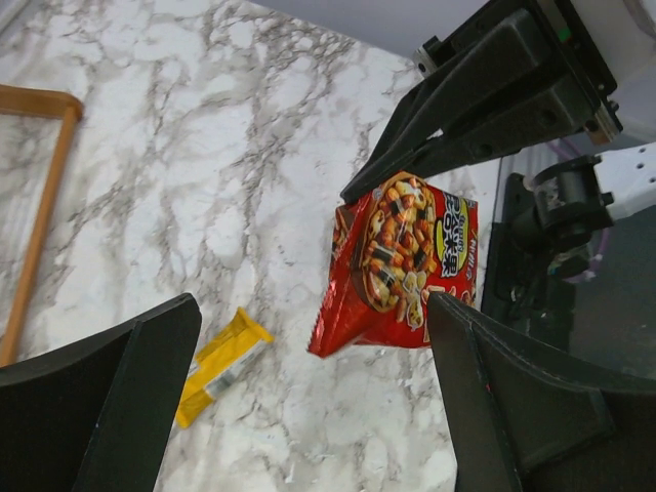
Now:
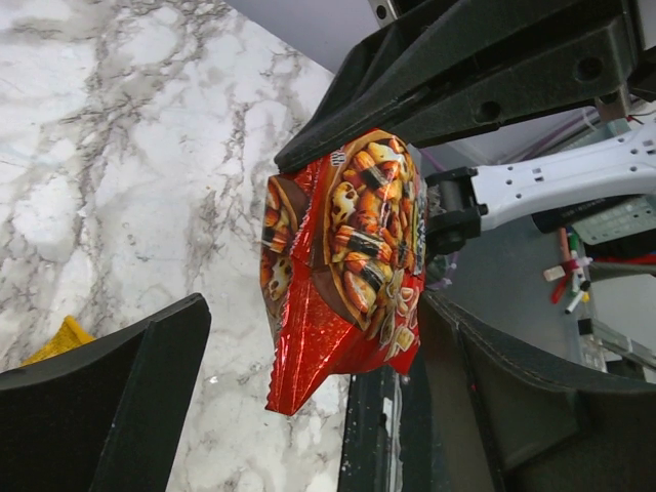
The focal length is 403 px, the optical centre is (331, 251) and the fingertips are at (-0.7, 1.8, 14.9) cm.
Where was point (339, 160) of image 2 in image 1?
[378, 195]
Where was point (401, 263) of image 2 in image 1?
[418, 267]
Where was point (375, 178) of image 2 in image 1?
[397, 207]
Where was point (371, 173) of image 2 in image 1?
[396, 203]
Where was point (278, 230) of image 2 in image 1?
[338, 244]
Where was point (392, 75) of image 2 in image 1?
[405, 135]
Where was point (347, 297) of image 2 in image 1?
[368, 289]
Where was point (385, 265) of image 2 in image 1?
[397, 268]
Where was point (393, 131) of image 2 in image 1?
[413, 171]
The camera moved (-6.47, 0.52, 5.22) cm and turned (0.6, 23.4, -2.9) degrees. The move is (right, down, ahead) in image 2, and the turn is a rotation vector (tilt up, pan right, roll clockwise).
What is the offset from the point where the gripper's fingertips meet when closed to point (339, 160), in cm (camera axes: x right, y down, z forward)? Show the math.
Match in image 1: (378, 195)
Lens distortion: small
Without the rotation = (378, 195) rotated by (-0.6, -23.4, 2.9) degrees = (213, 196)
Parallax in x = 213 − 339 = -126 px
Pixels from centre = 213 − 331 = -118 px
Depth = (focal length × move right − pixels from centre × move ahead) / parallax = (403 × (-6.47) − (-118) × 5.22) / (-126) = (-2607.41 − (-615.96)) / (-126) = -1991.45 / (-126) = 15.8 cm
Right of the camera = (x − centre x) × depth / focal length = (339 − 331) × 15.8 / 403 = 0.3 cm
Down from the camera = (y − centre y) × depth / focal length = (160 − 251) × 15.8 / 403 = -3.6 cm
From the fingertips = (right, down, depth) − fingertips = (0.3, -3.6, 15.8) − (-0.7, 1.8, 14.9) = (1.0, -5.4, 0.9) cm
Is that point where the fingertips would close? no
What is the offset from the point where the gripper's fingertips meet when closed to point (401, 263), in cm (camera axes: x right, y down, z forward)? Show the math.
Match in image 1: (418, 267)
Lens distortion: small
Without the rotation = (418, 267) rotated by (-0.6, -23.4, 2.9) degrees = (250, 271)
Parallax in x = 250 − 401 = -151 px
Pixels from centre = 250 − 331 = -81 px
Depth = (focal length × move right − pixels from centre × move ahead) / parallax = (403 × (-6.47) − (-81) × 5.22) / (-151) = (-2607.41 − (-422.82)) / (-151) = -2184.59 / (-151) = 14.5 cm
Right of the camera = (x − centre x) × depth / focal length = (401 − 331) × 14.5 / 403 = 2.5 cm
Down from the camera = (y − centre y) × depth / focal length = (263 − 251) × 14.5 / 403 = 0.4 cm
From the fingertips = (right, down, depth) − fingertips = (2.5, 0.4, 14.5) − (-0.7, 1.8, 14.9) = (3.2, -1.4, -0.4) cm
Is that point where the fingertips would close? maybe
